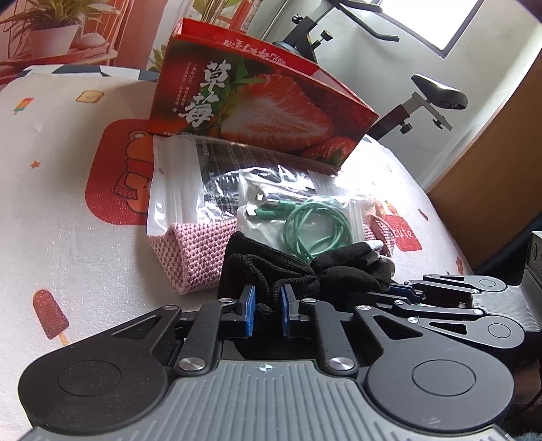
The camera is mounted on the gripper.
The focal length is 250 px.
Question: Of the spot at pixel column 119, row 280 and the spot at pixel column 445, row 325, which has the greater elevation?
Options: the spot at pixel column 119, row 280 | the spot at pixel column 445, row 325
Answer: the spot at pixel column 445, row 325

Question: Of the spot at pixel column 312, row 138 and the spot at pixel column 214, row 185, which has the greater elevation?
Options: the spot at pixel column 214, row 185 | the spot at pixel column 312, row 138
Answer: the spot at pixel column 312, row 138

